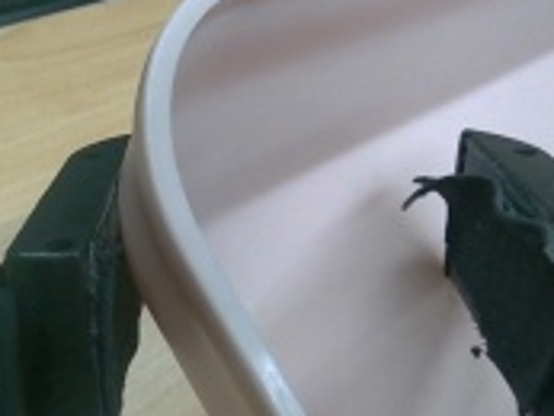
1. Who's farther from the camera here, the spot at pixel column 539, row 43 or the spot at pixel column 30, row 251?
The spot at pixel column 539, row 43
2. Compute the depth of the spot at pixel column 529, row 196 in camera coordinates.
92 mm
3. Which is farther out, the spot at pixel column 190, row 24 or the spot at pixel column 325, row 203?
The spot at pixel column 325, row 203
